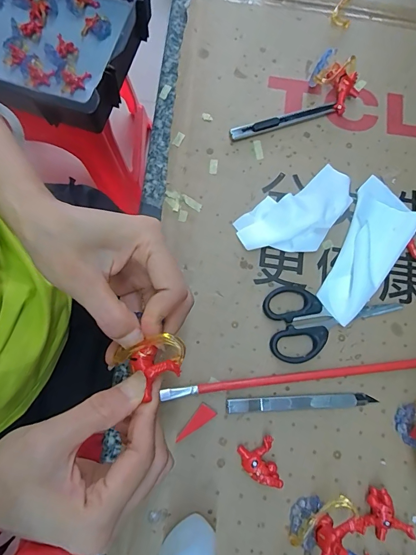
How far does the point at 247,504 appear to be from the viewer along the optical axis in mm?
297

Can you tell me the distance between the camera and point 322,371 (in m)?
0.321

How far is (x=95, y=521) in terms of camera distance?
171 millimetres

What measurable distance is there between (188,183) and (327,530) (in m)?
0.317

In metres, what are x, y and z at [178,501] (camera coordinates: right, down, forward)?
(-0.025, 0.185, 0.295)

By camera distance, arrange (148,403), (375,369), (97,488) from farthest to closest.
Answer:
1. (375,369)
2. (148,403)
3. (97,488)

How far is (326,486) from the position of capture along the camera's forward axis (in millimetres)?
302

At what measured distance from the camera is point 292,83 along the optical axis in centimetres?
38.4

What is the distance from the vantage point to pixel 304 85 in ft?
1.263

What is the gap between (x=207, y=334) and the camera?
32.4 cm

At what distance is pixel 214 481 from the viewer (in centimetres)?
29.9

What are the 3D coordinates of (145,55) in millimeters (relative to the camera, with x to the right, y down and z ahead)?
(-218, -770, 1250)

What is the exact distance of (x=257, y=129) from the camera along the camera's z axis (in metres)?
0.365

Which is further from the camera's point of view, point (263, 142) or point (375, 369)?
point (263, 142)

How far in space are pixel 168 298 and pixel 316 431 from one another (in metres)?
0.199

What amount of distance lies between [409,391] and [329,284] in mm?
119

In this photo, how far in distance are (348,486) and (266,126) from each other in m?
0.343

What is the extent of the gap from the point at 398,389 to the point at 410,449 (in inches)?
1.99

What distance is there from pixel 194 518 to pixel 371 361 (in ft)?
0.662

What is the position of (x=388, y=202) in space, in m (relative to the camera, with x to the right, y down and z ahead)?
(0.181, -0.076, 0.360)

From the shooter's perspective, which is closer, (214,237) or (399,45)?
(214,237)

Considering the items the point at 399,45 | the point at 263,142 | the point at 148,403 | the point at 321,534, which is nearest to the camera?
the point at 148,403

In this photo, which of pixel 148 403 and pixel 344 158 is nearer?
pixel 148 403
